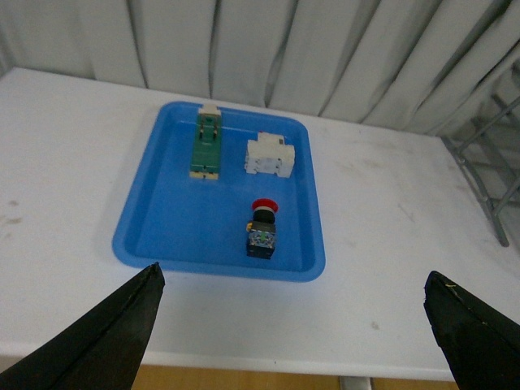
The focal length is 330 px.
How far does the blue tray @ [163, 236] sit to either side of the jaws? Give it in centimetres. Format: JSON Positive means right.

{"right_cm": -13.3}

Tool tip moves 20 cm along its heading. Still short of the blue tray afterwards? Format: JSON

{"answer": true}

